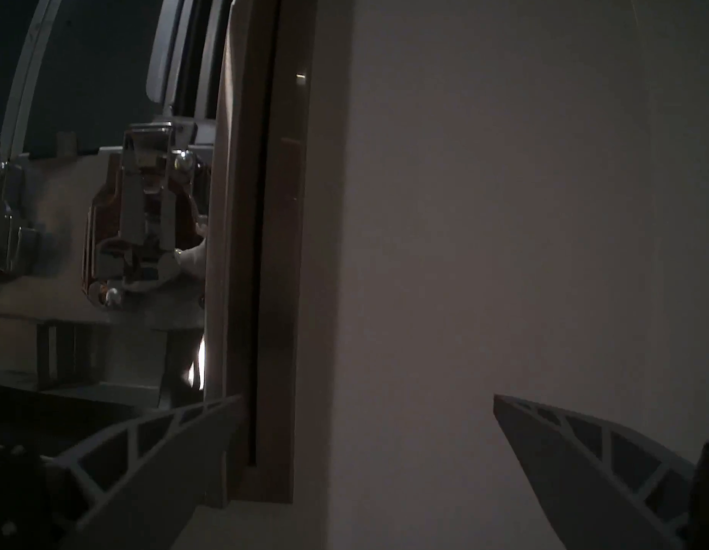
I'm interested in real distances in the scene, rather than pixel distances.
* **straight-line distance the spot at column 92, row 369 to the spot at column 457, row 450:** 9.6 inches
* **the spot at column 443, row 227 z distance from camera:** 9.4 inches
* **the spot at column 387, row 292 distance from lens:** 9.4 inches
